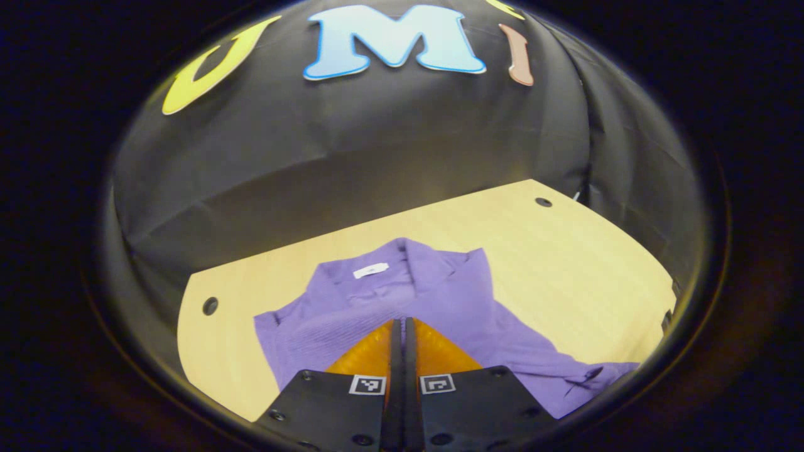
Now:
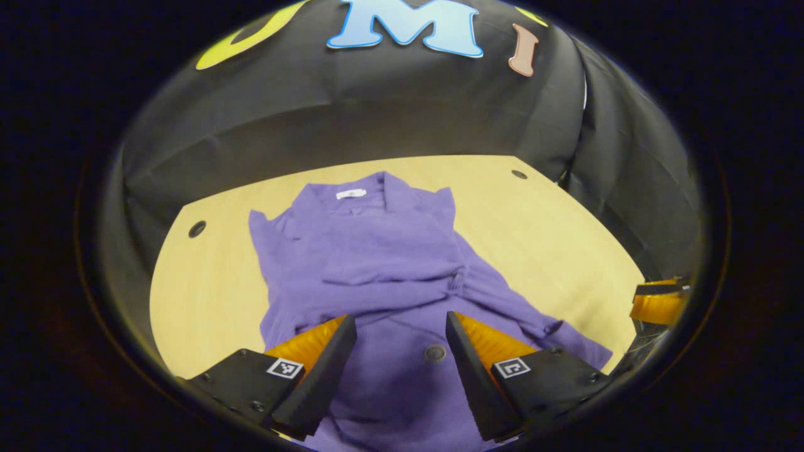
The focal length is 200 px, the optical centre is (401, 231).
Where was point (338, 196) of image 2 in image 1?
[356, 274]
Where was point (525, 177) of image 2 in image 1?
[549, 204]
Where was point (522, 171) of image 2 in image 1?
[545, 197]
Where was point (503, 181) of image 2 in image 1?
[528, 214]
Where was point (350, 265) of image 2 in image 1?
hidden
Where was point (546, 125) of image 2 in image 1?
[556, 138]
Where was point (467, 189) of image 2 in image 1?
[494, 234]
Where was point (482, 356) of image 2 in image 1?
on the gripper
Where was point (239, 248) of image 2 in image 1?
[260, 338]
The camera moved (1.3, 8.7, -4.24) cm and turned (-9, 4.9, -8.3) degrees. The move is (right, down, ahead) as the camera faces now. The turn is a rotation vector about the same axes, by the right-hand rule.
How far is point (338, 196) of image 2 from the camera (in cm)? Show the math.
Match in image 1: (356, 274)
Lens distortion: too large to triangulate
Depth ≈ 34.9 cm
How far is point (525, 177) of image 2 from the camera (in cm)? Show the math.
Match in image 1: (549, 204)
Lens distortion: too large to triangulate
Depth ≈ 51.5 cm
